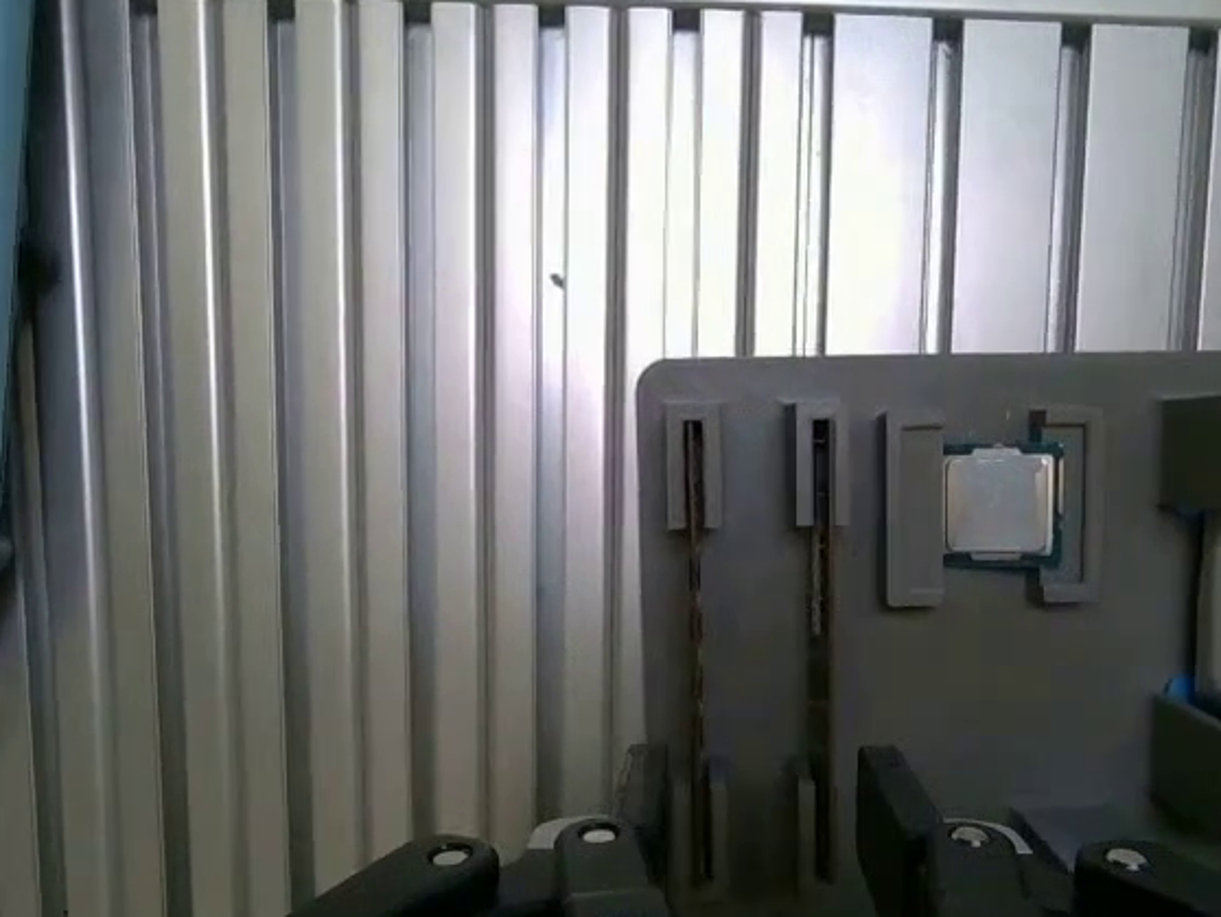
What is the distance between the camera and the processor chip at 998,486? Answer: It's roughly 25.5 cm from the lens.
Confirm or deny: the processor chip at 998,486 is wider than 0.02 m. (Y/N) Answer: Y
